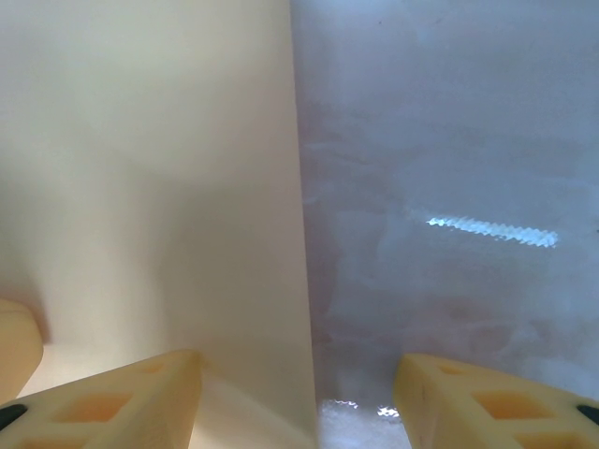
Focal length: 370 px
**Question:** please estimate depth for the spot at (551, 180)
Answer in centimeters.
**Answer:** 8.0 centimeters

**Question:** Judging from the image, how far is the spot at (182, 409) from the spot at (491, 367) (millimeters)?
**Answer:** 73 millimeters

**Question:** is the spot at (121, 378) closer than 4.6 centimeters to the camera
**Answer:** Nope

